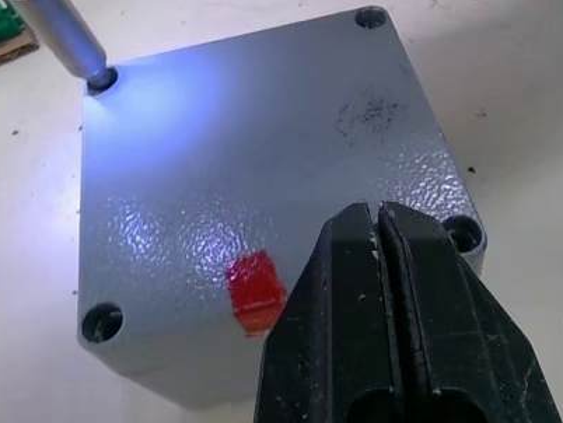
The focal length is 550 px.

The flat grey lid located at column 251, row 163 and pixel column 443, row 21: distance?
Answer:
about 5.0 inches
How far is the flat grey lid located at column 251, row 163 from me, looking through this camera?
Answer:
about 4.6 inches
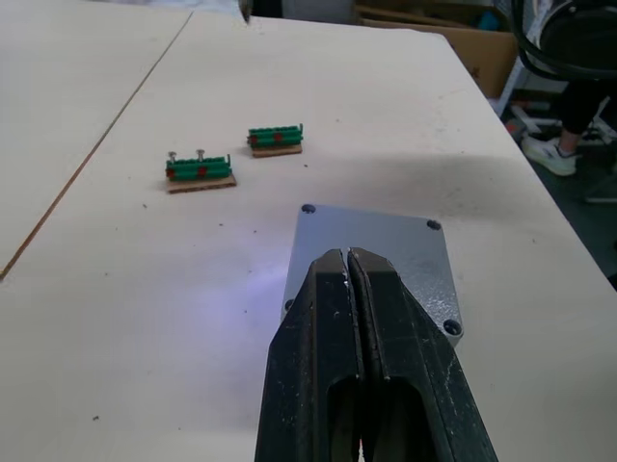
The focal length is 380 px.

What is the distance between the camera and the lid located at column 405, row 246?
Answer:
about 7.3 inches
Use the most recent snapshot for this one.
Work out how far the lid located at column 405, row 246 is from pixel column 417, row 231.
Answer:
about 0.6 inches
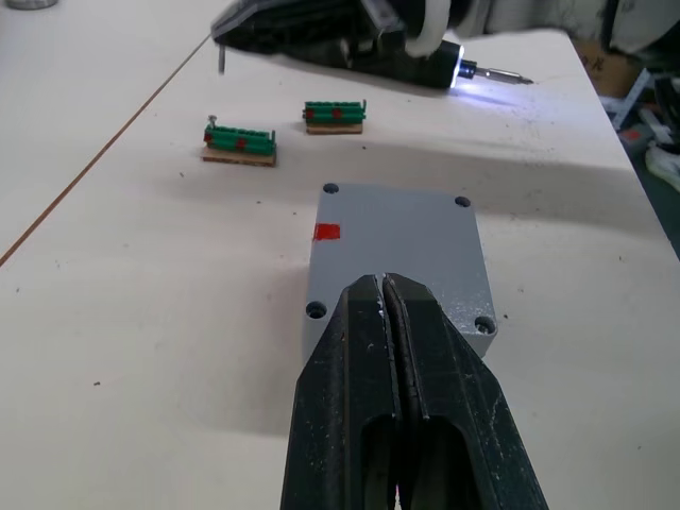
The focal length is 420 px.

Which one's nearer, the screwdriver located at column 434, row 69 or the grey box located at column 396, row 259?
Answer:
the grey box
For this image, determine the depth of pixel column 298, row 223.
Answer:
about 10.0 inches
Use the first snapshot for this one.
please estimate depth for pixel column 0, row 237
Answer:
about 7.1 inches
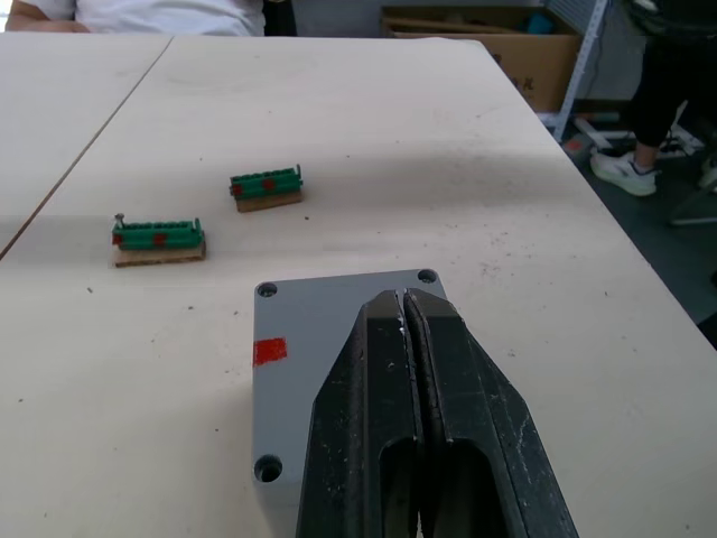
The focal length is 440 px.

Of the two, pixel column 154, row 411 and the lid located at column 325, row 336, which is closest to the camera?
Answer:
the lid located at column 325, row 336
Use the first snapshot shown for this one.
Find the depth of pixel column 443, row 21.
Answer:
about 8.0 inches
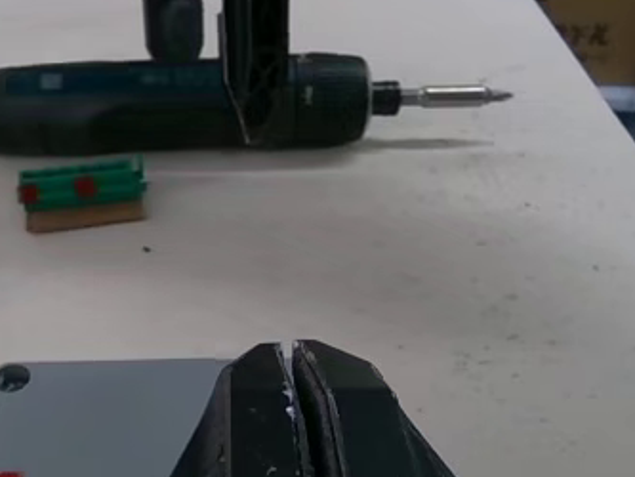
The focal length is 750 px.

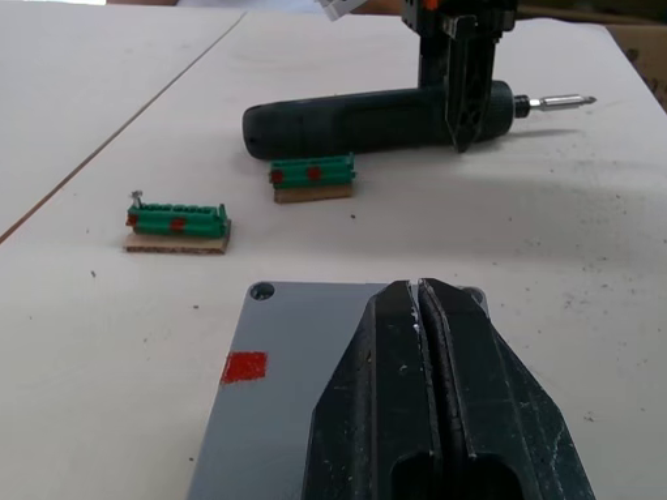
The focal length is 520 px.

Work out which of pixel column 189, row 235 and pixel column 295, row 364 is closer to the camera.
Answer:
pixel column 295, row 364
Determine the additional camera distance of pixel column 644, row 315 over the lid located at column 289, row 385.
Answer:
about 3.4 inches
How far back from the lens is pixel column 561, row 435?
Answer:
about 2.3 inches
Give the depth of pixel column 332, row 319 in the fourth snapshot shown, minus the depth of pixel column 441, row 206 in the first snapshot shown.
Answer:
2.1 inches
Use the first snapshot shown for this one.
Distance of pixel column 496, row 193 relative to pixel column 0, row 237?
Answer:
about 6.1 inches
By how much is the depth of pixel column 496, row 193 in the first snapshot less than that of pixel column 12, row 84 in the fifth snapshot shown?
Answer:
5.6 inches
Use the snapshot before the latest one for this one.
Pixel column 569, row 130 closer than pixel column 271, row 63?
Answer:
no
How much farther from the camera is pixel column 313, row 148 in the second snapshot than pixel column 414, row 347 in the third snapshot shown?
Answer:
10.8 inches
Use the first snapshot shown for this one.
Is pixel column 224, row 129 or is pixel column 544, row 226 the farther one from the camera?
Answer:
pixel column 544, row 226
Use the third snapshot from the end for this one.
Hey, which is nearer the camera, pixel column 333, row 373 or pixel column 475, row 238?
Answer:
pixel column 333, row 373
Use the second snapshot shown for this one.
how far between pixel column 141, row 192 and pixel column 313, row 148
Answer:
about 5.9 inches
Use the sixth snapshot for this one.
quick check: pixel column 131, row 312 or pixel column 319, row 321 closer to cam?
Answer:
pixel column 319, row 321
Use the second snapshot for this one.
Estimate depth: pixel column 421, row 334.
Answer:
about 2.6 inches
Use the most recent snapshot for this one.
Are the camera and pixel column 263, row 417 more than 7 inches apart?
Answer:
no
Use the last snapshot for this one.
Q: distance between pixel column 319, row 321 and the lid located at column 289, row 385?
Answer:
about 0.9 inches
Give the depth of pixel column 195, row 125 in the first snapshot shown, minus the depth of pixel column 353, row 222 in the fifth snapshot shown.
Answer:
-6.9 inches
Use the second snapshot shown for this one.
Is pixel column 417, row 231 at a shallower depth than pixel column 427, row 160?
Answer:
yes
